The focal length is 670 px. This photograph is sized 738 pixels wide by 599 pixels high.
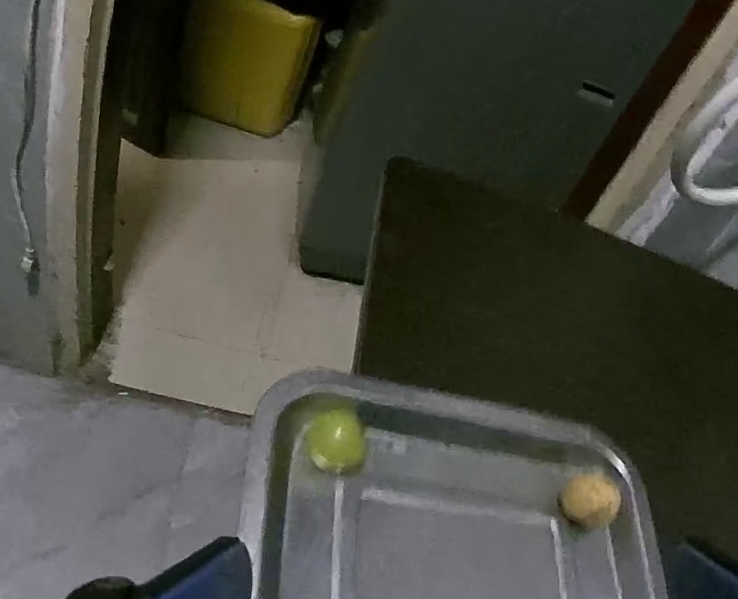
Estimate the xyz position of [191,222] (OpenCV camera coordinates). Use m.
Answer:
(-0.405, -0.180, 1.461)

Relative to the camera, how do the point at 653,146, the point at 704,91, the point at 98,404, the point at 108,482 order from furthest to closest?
1. the point at 98,404
2. the point at 108,482
3. the point at 653,146
4. the point at 704,91

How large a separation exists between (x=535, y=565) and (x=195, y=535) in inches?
33.14

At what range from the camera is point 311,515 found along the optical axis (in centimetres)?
27.6

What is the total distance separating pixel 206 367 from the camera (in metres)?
1.215

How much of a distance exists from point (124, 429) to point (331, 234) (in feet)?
1.880

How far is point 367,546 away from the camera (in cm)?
27.4

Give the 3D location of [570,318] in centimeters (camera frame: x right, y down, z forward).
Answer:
(13.3, 1.1, 42.5)

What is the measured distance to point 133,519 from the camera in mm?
988

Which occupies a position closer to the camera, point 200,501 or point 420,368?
point 420,368

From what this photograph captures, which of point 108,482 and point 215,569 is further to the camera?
point 108,482

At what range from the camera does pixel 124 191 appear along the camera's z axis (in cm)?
145.9

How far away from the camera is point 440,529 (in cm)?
29.0

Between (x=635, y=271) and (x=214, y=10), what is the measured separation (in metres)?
1.330

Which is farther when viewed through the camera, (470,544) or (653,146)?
(653,146)

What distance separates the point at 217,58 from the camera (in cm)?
157.6

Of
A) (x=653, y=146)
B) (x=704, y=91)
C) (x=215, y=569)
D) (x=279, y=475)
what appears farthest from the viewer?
(x=653, y=146)

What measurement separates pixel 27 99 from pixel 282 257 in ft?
2.618

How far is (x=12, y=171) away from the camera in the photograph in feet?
2.626

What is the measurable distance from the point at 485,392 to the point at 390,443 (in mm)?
70

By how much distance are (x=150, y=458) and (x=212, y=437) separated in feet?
0.403

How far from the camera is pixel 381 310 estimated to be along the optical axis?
1.229 ft

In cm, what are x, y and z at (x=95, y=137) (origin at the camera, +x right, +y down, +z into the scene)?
(-38.3, -23.0, 84.8)
